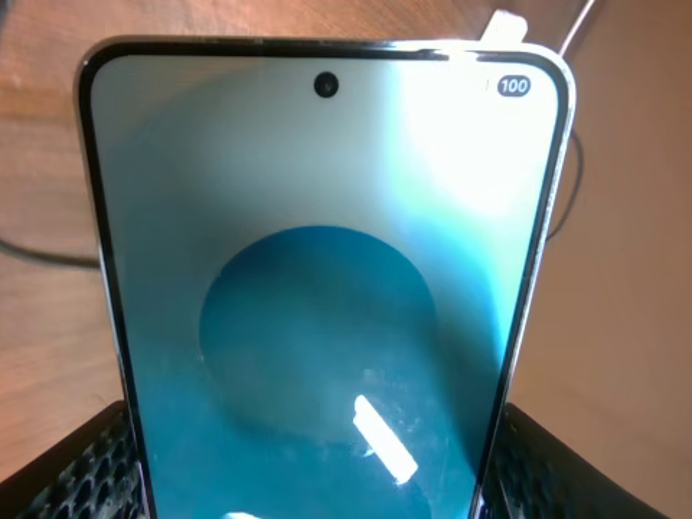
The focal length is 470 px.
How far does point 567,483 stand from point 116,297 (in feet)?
0.248

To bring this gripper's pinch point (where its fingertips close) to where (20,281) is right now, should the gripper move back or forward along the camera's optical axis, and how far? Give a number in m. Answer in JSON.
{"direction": "forward", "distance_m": 0.116}

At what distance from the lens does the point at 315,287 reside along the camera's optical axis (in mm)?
79

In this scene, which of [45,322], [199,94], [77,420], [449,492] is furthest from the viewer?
[77,420]

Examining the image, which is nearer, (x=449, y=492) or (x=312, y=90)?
(x=312, y=90)

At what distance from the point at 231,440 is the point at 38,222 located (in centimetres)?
17.2

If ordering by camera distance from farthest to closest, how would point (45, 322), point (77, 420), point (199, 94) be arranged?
1. point (77, 420)
2. point (45, 322)
3. point (199, 94)

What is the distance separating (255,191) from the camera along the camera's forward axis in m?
0.072

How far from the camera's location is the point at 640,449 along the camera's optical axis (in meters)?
0.815

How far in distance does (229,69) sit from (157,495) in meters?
0.080

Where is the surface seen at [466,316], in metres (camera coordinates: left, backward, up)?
(-0.021, -0.082, -0.010)

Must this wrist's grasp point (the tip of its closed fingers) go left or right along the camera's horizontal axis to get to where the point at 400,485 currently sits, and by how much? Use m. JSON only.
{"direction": "right", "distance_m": 0.018}

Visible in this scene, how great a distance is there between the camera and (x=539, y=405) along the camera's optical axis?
886mm

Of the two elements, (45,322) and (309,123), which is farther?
(45,322)

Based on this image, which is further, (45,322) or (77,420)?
(77,420)

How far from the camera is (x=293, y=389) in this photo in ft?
0.281

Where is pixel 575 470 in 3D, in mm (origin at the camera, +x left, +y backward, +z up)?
(-34, -70, -31)

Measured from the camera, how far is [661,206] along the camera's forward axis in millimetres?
751

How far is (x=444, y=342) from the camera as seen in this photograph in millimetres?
84

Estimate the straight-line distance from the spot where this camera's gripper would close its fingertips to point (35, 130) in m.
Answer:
0.171

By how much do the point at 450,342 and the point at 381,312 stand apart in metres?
0.014

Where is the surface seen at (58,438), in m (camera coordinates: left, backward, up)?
(0.188, -0.291, -0.118)

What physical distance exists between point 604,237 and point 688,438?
0.347m

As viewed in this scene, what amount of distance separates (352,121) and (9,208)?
0.187 meters

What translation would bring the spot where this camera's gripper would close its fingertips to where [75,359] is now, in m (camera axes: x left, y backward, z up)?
(0.153, -0.171, -0.026)

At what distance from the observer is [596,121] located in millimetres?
780

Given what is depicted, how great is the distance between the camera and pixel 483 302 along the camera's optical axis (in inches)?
3.22
